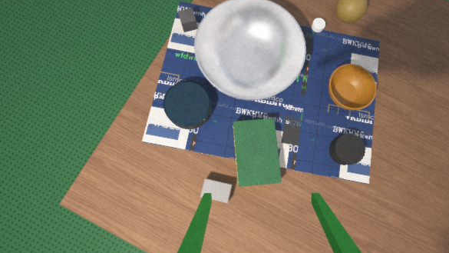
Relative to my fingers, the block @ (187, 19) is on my left.
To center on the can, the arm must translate left.
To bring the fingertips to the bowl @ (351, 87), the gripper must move 204 mm to the right, 19 mm up and 383 mm forward.
